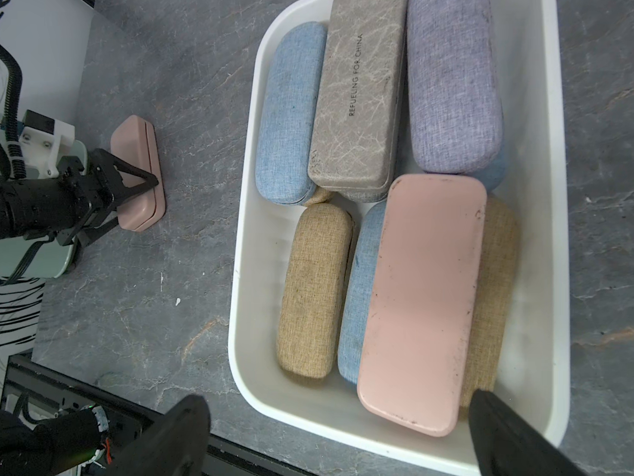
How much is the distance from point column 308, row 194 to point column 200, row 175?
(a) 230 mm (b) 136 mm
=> a
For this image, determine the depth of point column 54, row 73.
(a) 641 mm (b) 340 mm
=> a
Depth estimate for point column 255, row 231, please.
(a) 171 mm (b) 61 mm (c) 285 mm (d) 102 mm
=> c
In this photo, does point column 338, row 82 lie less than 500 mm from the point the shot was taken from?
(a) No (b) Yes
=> b
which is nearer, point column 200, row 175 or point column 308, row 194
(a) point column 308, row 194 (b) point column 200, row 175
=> a
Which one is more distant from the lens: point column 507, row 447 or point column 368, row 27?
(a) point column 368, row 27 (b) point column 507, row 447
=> a
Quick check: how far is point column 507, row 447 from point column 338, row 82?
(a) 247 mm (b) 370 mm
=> a
